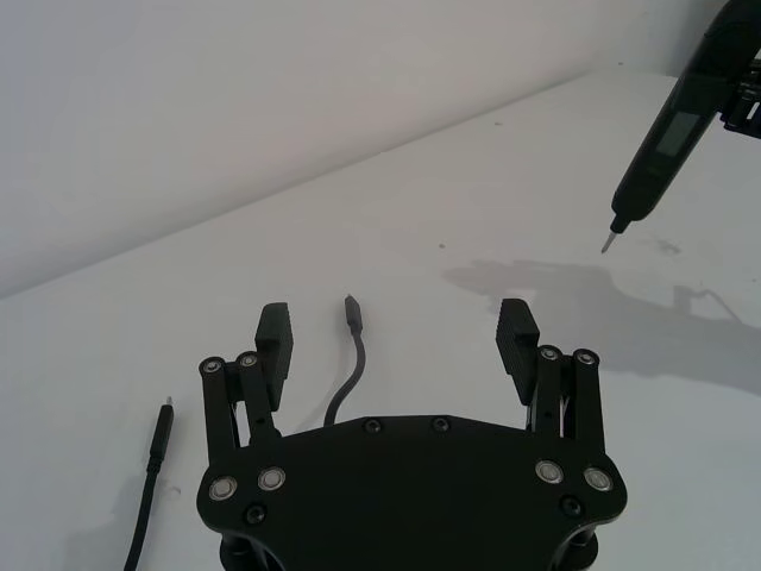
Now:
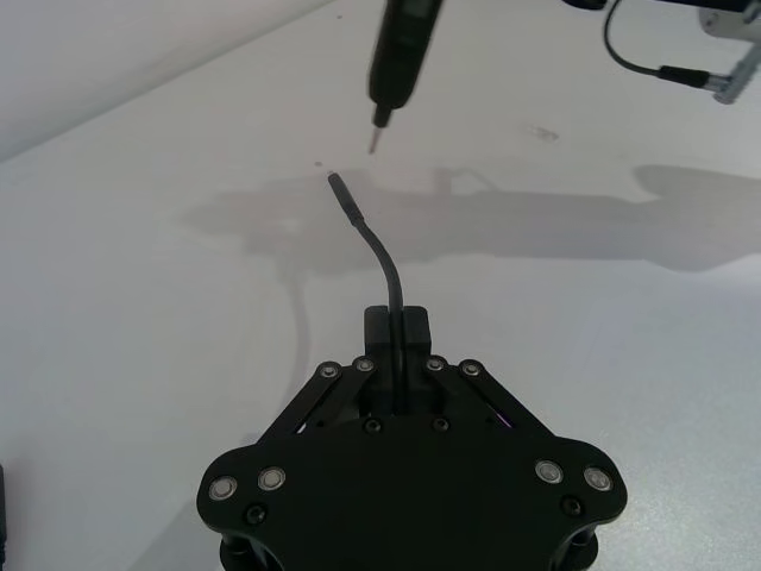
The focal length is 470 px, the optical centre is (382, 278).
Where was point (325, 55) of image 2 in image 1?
[476, 155]
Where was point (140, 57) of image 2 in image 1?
[331, 148]
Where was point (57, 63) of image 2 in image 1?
[274, 151]
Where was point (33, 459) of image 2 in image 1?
[189, 416]
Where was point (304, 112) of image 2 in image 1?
[444, 202]
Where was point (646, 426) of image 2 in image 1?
[682, 543]
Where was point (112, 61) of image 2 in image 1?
[310, 150]
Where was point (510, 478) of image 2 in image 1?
on the gripper
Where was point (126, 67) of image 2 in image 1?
[319, 155]
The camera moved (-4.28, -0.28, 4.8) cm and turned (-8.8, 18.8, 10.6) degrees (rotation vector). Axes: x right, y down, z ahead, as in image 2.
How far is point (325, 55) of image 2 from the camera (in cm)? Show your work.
Match in image 1: (476, 155)
Lens distortion: small
Without the rotation = (476, 155) rotated by (8.8, -18.8, -10.6) degrees = (289, 73)
Parallax in x = 289 - 325 = -36 px
Pixels from centre = 289 - 382 = -93 px
Depth = (focal length * move right - pixels from centre * move ahead) / parallax = (470 * (-4.28) - (-93) * 4.8) / (-36) = (-2011.6 - (-446.4)) / (-36) = -1565.2 / (-36) = 43.5 cm
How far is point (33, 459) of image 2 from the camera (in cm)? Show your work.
Match in image 1: (189, 416)
Lens distortion: small
Without the rotation = (189, 416) rotated by (8.8, -18.8, -10.6) degrees = (17, 414)
Parallax in y = 414 - 459 = -45 px
Pixels from centre = 414 - 278 = 136 px
Depth = (focal length * move down - pixels from centre * move ahead) / parallax = (470 * (-0.28) - 136 * 4.8) / (-45) = (-131.6 - 652.8) / (-45) = -784.4 / (-45) = 17.4 cm
